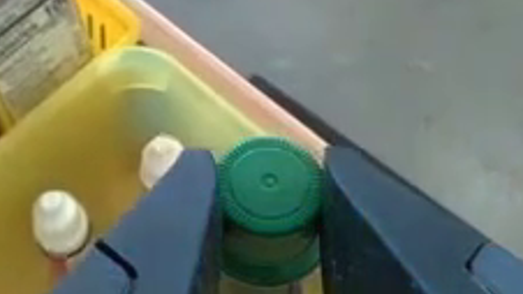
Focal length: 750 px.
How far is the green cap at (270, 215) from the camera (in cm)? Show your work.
Actual span ~ 2.0 cm
Edge pixels: (270, 137), (270, 285)
Apparent span = 285 - 137 = 148 px
Distance = focal length * actual span / apparent span = 750 * 2.0 / 148 = 10.1 cm
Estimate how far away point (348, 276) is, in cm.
9.0
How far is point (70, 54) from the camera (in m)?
0.249
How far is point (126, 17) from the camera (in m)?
0.256
